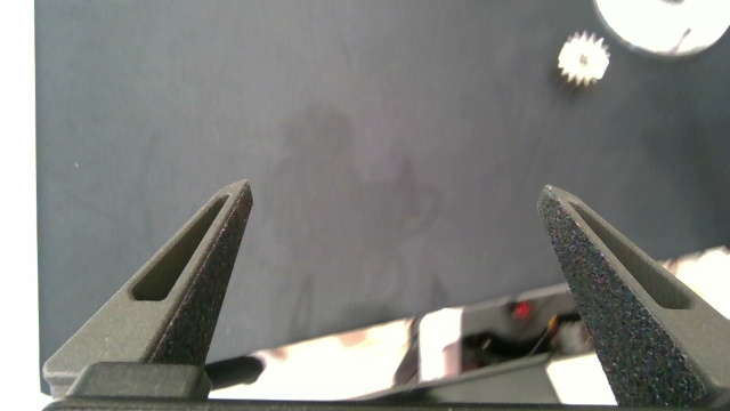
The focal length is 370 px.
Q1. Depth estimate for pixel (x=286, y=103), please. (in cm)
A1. It's 34.4 cm away.

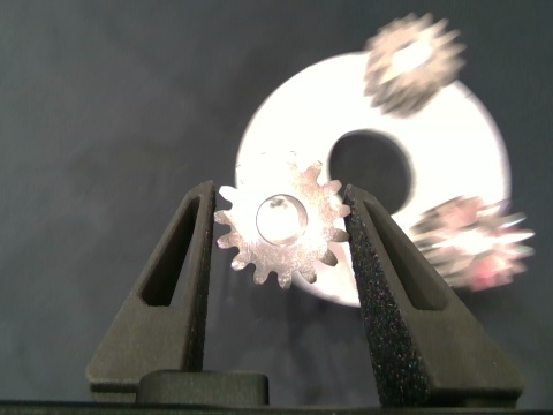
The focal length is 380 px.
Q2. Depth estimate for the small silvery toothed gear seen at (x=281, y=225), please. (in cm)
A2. It's 11.6 cm away.

